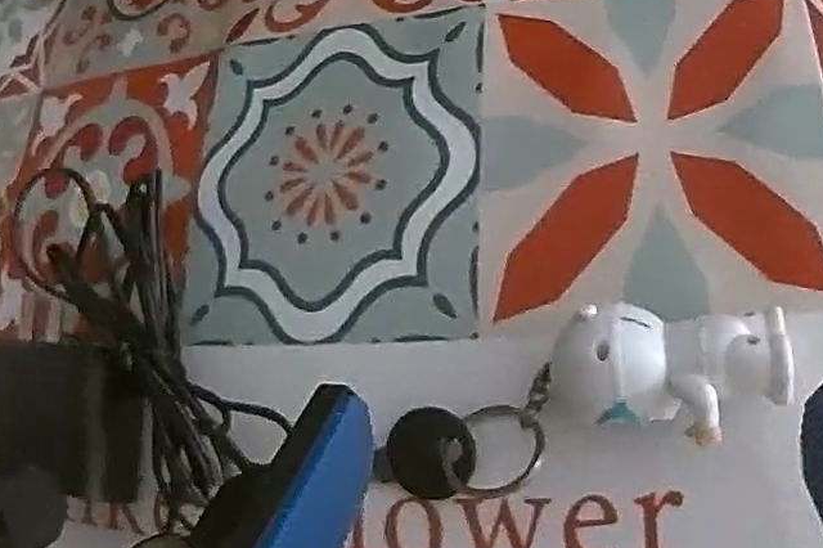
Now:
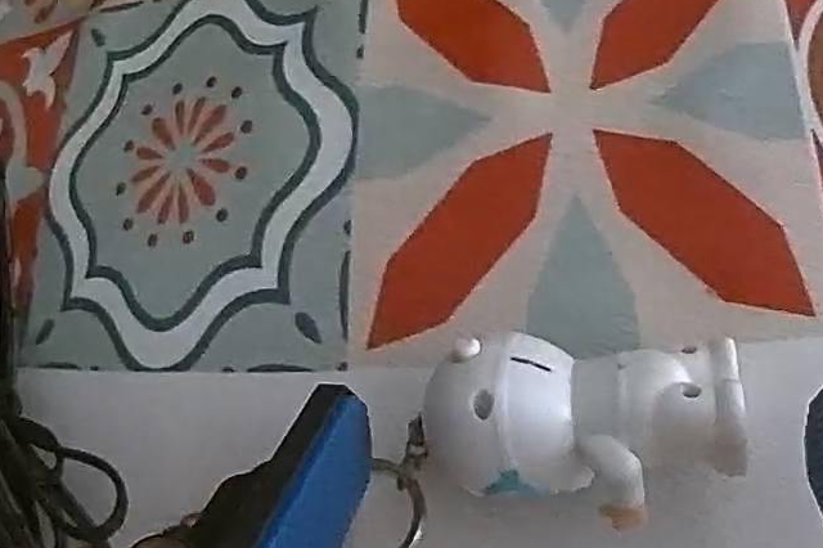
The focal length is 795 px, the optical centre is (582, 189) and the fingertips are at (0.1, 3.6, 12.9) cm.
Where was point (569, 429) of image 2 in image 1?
[662, 371]
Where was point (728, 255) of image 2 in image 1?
[774, 247]
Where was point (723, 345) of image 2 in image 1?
[773, 311]
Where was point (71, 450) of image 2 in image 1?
[240, 405]
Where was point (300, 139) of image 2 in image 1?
[431, 157]
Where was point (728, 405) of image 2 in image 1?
[779, 353]
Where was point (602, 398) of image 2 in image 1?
[688, 347]
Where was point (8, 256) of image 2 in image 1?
[165, 252]
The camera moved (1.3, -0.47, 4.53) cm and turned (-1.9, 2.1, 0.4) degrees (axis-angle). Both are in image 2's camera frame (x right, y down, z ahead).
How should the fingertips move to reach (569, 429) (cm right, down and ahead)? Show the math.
In image 1: (662, 371)
Lens distortion: small
Without the rotation = (662, 371) rotated by (1.9, -2.1, -0.4) degrees = (633, 342)
Parallax in y = 342 - 429 = -87 px
Pixels from centre = 342 - 189 = 153 px
Depth = (focal length × move down - pixels from centre × move ahead) / parallax = (795 × (-0.47) - 153 × 4.53) / (-87) = (-373.65 - 693.09) / (-87) = -1066.74 / (-87) = 12.3 cm
Right of the camera = (x - centre x) × depth / focal length = (569 - 582) × 12.3 / 795 = -0.2 cm
Down from the camera = (y - centre y) × depth / focal length = (429 - 189) × 12.3 / 795 = 3.7 cm
From the fingertips = (right, down, depth) - fingertips = (-0.2, 3.7, 12.3) - (0.1, 3.6, 12.9) = (-0.3, 0.1, -0.6) cm
Between the fingers? yes
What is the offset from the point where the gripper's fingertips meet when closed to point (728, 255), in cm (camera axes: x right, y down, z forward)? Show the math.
In image 1: (774, 247)
Lens distortion: small
Without the rotation = (774, 247) rotated by (1.9, -2.1, -0.4) degrees = (743, 219)
Parallax in y = 219 - 255 = -36 px
Pixels from centre = 219 - 189 = 30 px
Depth = (focal length × move down - pixels from centre × move ahead) / parallax = (795 × (-0.47) - 30 × 4.53) / (-36) = (-373.65 - 135.9) / (-36) = -509.55 / (-36) = 14.2 cm
Right of the camera = (x - centre x) × depth / focal length = (728 - 582) × 14.2 / 795 = 2.6 cm
Down from the camera = (y - centre y) × depth / focal length = (255 - 189) × 14.2 / 795 = 1.2 cm
From the fingertips = (right, down, depth) - fingertips = (2.6, 1.2, 14.2) - (0.1, 3.6, 12.9) = (2.5, -2.4, 1.3) cm
Between the fingers? no
